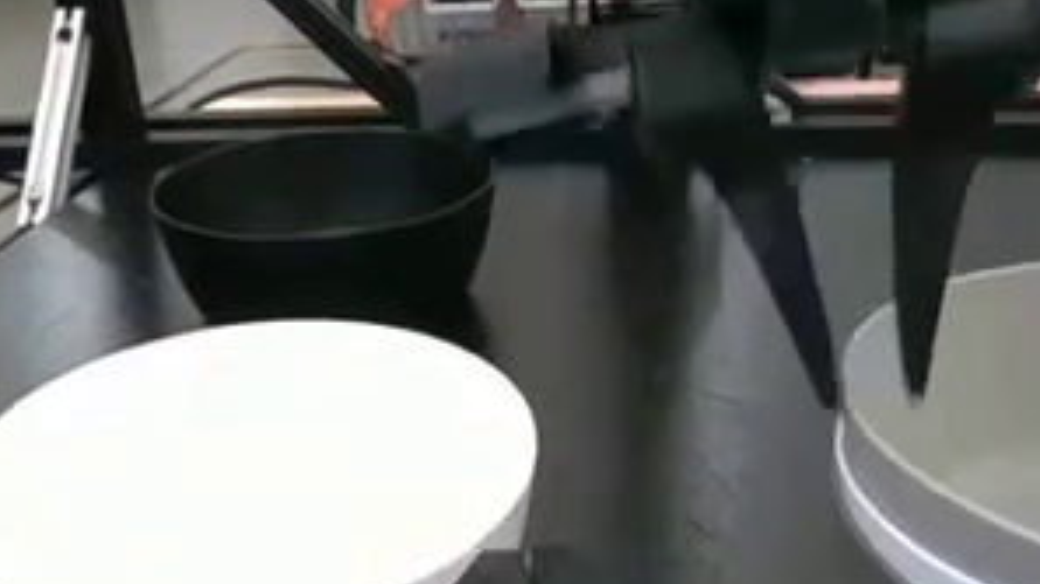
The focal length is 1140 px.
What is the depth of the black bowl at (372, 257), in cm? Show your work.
Actual span ≈ 13.9 cm
Edge pixels: (162, 227), (488, 227)
Apparent span = 488 - 162 = 326 px
Depth = focal length · actual span / apparent span = 1140 · 13.9 / 326 = 48.6 cm
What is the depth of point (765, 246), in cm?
26.6
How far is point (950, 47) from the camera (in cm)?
23.4
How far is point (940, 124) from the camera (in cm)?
24.5
